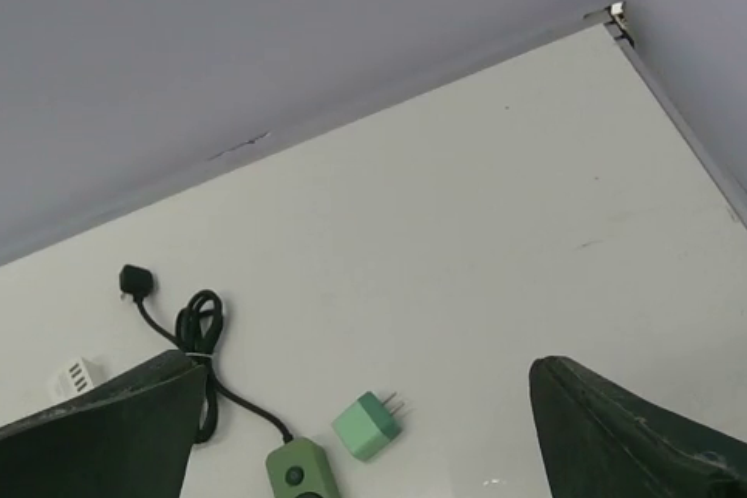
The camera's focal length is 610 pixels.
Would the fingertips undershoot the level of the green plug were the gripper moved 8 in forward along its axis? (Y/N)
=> N
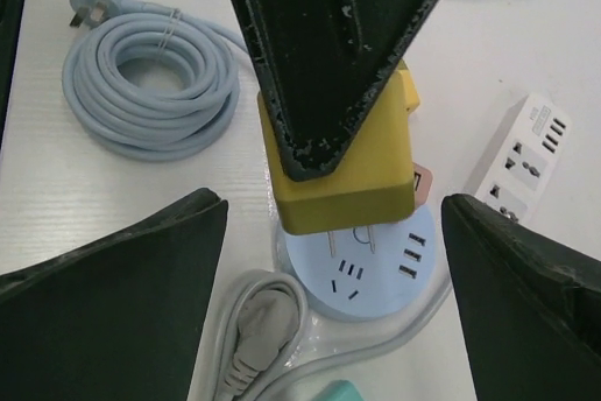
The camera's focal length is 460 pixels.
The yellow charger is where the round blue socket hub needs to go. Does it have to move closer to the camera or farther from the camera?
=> closer
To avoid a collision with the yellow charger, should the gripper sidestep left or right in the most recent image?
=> left
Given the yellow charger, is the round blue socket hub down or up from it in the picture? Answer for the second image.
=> down
